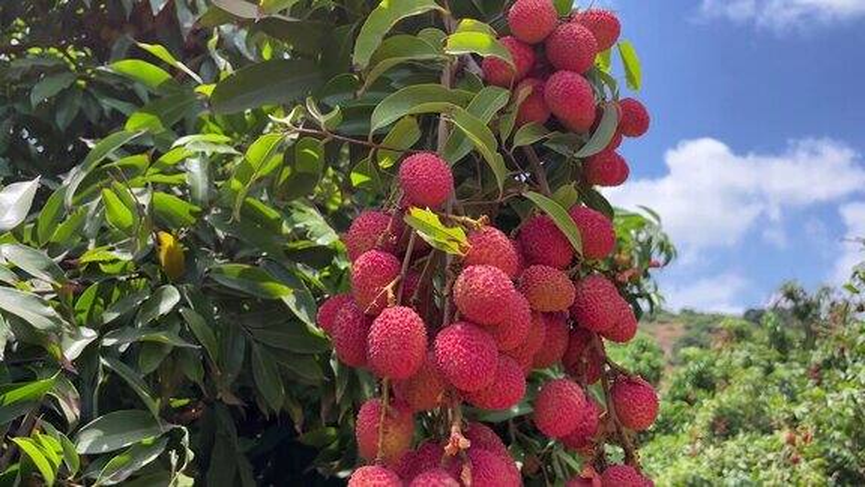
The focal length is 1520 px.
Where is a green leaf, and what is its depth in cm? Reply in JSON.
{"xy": [266, 84], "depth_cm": 101.3}
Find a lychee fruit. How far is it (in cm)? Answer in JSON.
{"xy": [397, 343], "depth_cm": 73.4}
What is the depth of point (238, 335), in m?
1.150
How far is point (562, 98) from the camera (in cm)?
87.1
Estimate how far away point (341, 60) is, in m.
1.016
